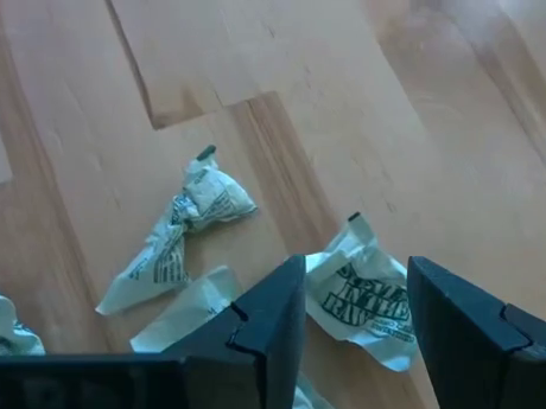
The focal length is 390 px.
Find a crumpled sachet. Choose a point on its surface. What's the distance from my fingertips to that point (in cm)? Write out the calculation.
Where the fingertips would meet: pixel (365, 277), depth ≈ 10.9 cm
Crumpled sachet: pixel (360, 295), depth ≈ 11.4 cm
Ahead = object depth - fingertip depth = 11.4 - 10.9 = 0.5 cm
Right of the fingertips ≈ -0.1 cm
Down from the fingertips ≈ 0.6 cm
Straight-line distance = √(ahead² + right² + down²) = √(0.5² + (-0.1)² + 0.6²) = 0.8 cm
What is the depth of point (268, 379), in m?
0.061
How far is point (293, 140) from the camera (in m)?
0.132
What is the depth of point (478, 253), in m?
0.129
